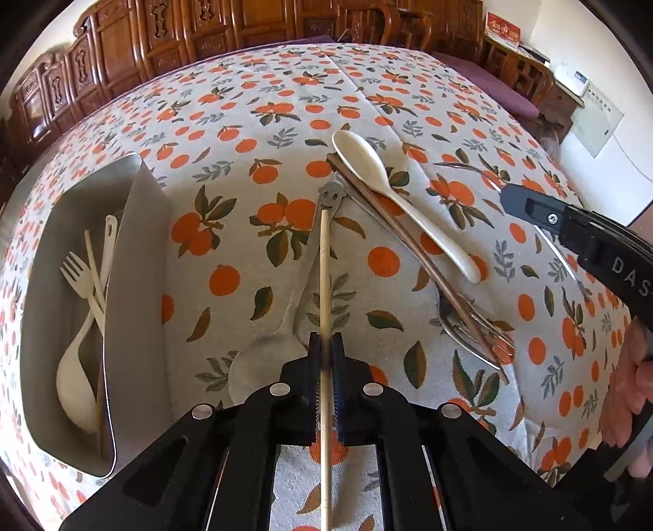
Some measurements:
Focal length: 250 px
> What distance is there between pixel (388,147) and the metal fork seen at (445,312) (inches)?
Around 6.1 in.
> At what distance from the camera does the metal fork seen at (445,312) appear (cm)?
Approximately 14.1 cm.
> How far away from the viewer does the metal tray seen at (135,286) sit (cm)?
Looks like 10.9 cm.
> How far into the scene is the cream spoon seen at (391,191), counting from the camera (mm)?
Its depth is about 174 mm.
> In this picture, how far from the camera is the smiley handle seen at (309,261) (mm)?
It's 154 mm away.
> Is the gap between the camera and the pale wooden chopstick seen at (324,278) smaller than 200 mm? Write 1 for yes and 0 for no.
1
